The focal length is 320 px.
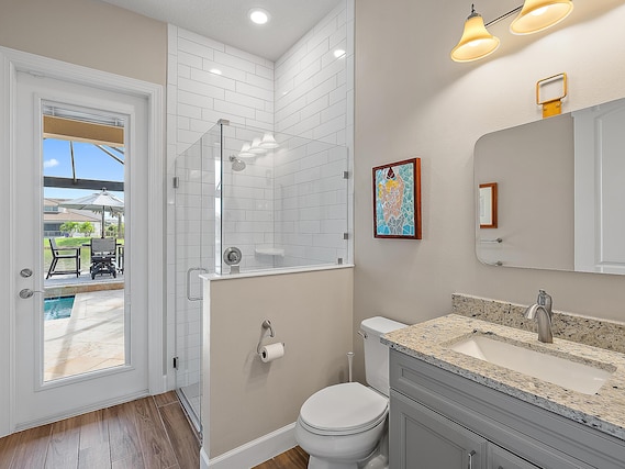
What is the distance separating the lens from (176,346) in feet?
8.31

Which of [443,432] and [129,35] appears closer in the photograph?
[443,432]

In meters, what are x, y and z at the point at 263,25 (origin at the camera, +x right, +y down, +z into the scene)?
(-0.39, -1.64, 2.54)

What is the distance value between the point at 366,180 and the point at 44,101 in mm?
2225

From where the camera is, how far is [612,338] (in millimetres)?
1141

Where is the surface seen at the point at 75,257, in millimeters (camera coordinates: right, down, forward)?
(-1704, 165, 2314)

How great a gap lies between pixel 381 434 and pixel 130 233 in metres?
2.16

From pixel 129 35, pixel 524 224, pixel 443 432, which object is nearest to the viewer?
pixel 443 432

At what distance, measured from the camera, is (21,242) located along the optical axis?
2.08m

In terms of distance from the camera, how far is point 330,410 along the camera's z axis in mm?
1586

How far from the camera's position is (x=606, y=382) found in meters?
0.92

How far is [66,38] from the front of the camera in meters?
2.15

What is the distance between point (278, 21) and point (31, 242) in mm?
2353

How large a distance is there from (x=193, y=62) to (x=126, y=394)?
266 centimetres

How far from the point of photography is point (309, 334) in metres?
2.05

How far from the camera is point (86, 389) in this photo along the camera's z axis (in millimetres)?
2295

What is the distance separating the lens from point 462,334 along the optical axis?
52.7 inches

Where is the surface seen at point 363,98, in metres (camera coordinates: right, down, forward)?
(0.34, -0.92, 2.19)

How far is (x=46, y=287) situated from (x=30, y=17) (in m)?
1.75

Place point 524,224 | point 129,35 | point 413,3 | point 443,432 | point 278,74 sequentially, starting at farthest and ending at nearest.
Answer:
point 278,74 → point 129,35 → point 413,3 → point 524,224 → point 443,432

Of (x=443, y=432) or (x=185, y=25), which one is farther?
(x=185, y=25)

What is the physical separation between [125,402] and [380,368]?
1.94m
